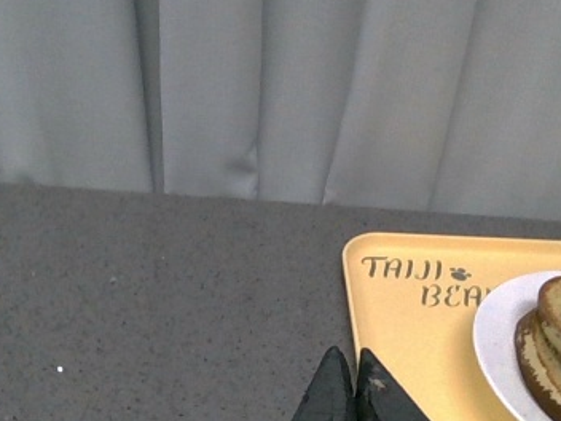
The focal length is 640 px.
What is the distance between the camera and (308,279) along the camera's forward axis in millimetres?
497

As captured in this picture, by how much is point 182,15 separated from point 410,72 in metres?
0.180

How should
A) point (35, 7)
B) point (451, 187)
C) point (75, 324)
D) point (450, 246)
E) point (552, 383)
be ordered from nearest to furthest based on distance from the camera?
point (552, 383), point (75, 324), point (35, 7), point (450, 246), point (451, 187)

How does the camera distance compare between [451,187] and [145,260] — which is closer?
[145,260]

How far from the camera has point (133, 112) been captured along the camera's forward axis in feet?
1.778

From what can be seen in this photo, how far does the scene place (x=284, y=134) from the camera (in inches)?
21.73

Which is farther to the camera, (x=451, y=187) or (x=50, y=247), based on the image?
(x=451, y=187)

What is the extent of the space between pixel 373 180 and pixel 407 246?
2.76 inches

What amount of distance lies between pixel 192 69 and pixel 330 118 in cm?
12.1

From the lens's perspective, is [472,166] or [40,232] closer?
[40,232]

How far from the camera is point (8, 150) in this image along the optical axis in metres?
0.567

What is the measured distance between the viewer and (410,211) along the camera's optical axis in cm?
58.7

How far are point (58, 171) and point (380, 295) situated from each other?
12.15 inches

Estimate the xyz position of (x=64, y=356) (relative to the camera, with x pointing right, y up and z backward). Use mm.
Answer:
(-142, -96, -411)

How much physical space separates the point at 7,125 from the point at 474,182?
413mm

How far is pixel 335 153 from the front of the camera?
0.555 m

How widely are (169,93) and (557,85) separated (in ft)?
1.027

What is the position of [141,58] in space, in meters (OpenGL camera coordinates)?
(-0.113, 0.123, -0.525)

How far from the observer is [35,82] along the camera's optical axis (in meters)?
0.527

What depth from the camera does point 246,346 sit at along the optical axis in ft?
1.413

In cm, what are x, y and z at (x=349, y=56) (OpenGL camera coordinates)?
(5.5, 12.0, -51.0)

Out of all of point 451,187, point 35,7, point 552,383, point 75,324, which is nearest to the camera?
point 552,383

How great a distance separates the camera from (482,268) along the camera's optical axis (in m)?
0.521
